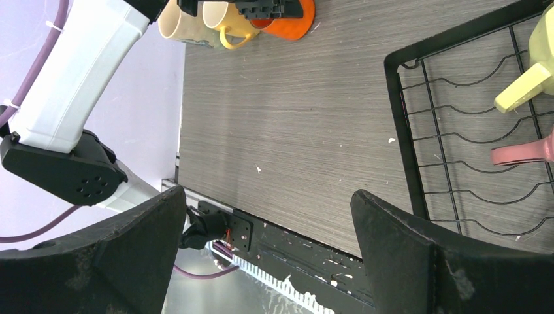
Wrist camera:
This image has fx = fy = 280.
To check whether a tray fits between them, you run a ruler from the bottom-up pink mug at 532,152 toward the orange cup at 289,29. Which way in the picture does it point, right or left? Left
Which of the bottom-up pink mug at 532,152 or the orange cup at 289,29 does not have the other one to its left, from the camera's view? The orange cup
To focus on the bottom-up pink mug at 532,152 instead of the orange cup at 289,29, should a photographer set the lens nearer or farther? Nearer
Which would a lidar pulse from the camera bounce back from sooner: the orange cup at 289,29 or the bottom-up pink mug at 532,152? The bottom-up pink mug
